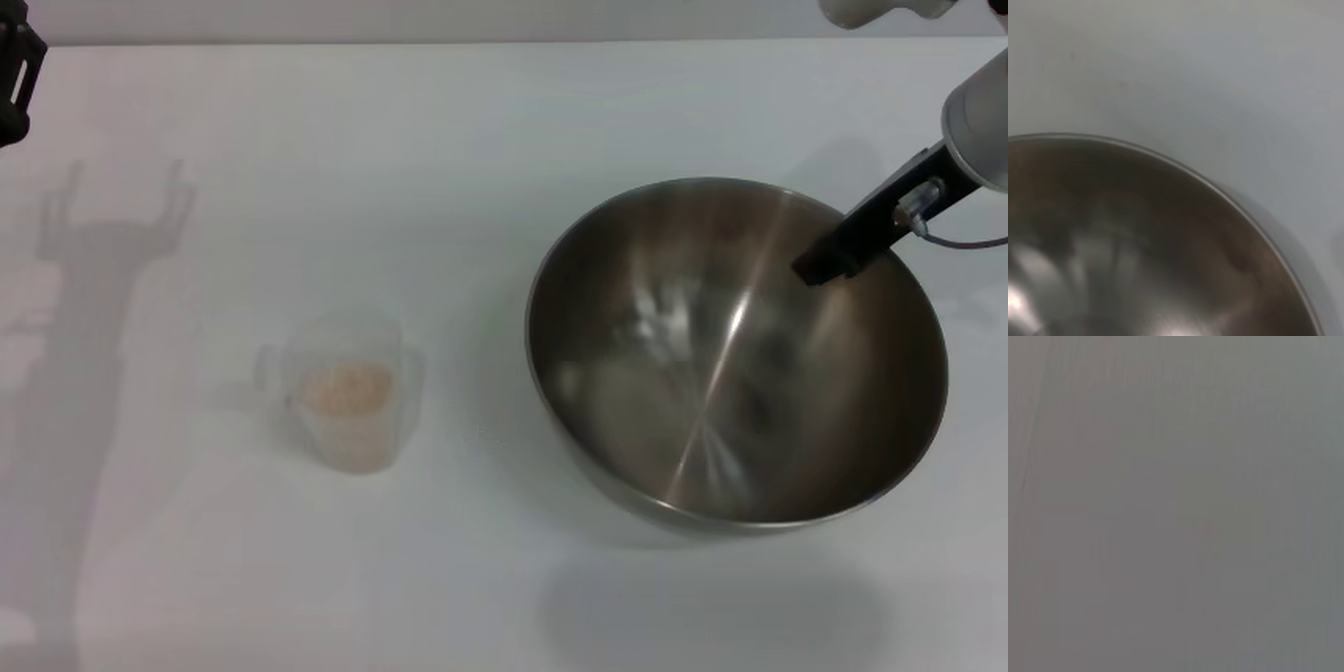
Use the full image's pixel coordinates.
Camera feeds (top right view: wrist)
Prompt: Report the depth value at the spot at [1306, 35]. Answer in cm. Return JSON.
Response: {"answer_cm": 31.5}

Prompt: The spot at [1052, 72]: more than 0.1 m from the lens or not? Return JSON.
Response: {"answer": true}

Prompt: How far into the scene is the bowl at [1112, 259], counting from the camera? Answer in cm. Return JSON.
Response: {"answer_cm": 25.1}

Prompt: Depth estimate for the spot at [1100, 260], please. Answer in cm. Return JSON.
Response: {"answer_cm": 25.0}

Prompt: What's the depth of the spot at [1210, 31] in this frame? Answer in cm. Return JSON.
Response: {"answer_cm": 31.6}

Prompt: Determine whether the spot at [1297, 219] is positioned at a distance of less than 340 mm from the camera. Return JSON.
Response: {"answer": true}

